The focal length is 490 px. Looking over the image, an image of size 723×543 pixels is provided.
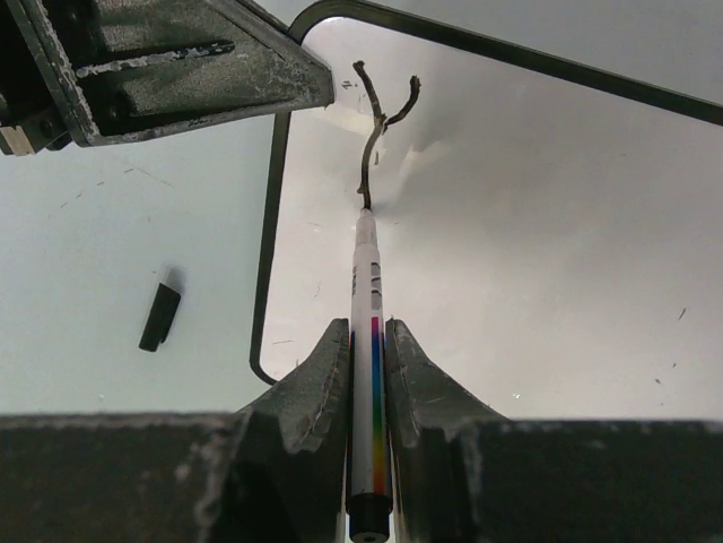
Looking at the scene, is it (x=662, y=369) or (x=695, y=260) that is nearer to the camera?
(x=695, y=260)

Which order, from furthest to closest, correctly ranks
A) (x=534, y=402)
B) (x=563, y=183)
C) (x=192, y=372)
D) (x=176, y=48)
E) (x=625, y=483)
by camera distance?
(x=192, y=372), (x=534, y=402), (x=563, y=183), (x=176, y=48), (x=625, y=483)

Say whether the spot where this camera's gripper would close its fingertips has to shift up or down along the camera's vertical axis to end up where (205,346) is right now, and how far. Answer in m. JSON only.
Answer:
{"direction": "down", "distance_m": 0.030}

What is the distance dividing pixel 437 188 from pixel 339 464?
0.12 meters

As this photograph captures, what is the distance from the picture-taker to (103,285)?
12.08 inches

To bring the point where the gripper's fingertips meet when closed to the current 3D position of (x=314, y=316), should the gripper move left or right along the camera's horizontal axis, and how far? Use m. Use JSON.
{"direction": "left", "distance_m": 0.025}

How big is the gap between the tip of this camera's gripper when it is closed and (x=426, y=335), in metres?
0.10

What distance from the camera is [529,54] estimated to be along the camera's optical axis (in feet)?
0.53

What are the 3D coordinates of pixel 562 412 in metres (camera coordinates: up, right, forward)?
(-0.078, 0.112, 0.267)

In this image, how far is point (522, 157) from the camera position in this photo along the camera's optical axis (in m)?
0.18

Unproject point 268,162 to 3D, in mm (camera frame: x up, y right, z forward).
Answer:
(72, -61, 321)

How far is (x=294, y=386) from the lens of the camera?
0.305 ft

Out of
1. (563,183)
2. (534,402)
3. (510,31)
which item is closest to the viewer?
(563,183)

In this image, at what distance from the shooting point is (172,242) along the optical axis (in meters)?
0.31

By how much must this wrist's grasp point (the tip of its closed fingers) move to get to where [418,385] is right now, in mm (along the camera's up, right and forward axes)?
(-4, 8, -57)

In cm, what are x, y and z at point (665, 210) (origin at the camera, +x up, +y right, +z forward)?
(2.3, 11.7, 18.3)

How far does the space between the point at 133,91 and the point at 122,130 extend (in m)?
0.01

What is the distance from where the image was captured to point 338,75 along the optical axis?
169 mm

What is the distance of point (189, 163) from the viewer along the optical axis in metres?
0.32

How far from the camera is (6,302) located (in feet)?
0.99

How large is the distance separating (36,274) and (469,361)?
0.27m

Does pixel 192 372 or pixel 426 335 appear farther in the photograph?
pixel 192 372

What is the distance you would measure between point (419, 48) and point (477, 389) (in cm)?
17.7

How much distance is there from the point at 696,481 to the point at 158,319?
1.009ft

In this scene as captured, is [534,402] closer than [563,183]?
No

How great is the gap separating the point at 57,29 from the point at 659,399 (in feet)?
1.00

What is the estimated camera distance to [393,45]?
0.525 ft
